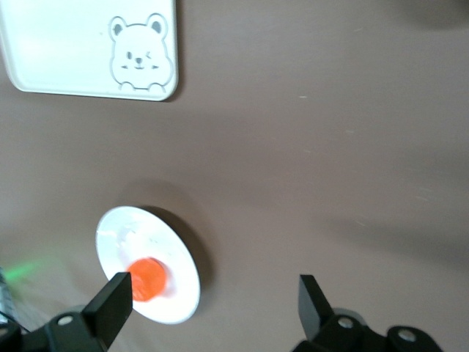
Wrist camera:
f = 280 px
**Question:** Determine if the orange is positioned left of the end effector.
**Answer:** Yep

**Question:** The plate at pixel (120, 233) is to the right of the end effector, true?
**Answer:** Nope

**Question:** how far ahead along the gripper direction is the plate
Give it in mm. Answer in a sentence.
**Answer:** In the pointing direction, the distance still to close between the jaws and the plate is 355 millimetres.

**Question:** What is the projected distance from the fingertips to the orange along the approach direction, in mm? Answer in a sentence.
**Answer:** Projected onto the approach axis, the distance from the fingertips to the orange comes to 304 millimetres.

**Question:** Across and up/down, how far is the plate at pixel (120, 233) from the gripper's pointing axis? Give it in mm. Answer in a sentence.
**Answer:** It's 201 millimetres left and 86 millimetres down in the gripper's frame.

